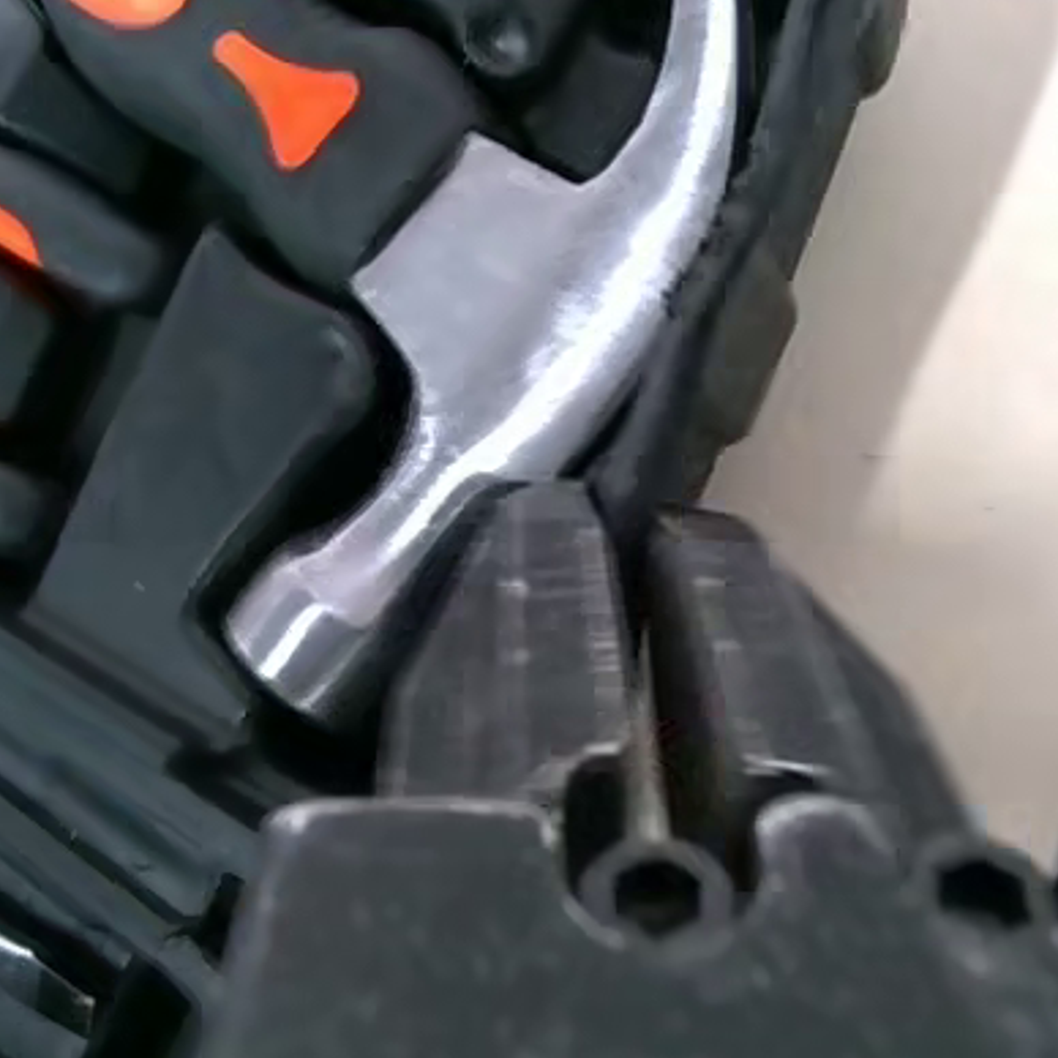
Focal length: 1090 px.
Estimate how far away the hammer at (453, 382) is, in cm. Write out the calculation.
Actual size ~ 8.1 cm
Edge pixels: (241, 660), (738, 11)
Size in pixels = sqrt((738 - 241)**2 + (660 - 11)**2) = 817 px
Depth = focal length * actual size / size in pixels = 1090 * 8.1 / 817 = 10.8 cm
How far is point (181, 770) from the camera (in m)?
0.10
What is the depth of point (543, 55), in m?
0.13
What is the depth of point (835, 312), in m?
0.13
